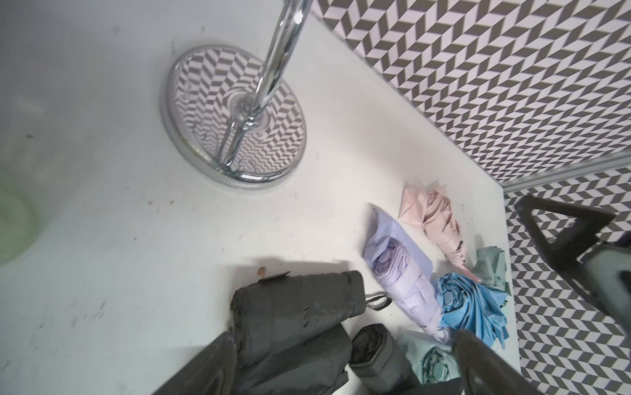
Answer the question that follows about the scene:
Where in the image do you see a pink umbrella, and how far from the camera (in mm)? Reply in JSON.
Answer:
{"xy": [440, 222], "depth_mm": 414}

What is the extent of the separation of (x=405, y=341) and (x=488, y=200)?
562 mm

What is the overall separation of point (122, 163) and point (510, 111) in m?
0.714

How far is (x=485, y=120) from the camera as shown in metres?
0.555

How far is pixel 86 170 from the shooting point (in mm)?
183

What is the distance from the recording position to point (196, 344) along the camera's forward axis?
0.671 feet

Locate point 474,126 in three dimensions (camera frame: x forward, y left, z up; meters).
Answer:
(0.575, -0.366, 0.210)

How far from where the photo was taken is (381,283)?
1.067 feet

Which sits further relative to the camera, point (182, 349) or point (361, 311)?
point (361, 311)

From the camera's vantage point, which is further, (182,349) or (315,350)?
(315,350)

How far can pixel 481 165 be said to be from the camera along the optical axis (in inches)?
27.90

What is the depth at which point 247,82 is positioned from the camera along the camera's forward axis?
264 millimetres

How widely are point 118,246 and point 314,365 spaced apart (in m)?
0.210

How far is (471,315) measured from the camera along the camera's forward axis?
393 millimetres

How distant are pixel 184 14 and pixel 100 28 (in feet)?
0.274

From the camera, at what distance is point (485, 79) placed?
1.502 ft

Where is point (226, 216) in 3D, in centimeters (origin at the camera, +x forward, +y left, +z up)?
(23.9, 11.7, -0.5)

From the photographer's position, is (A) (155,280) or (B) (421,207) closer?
(A) (155,280)
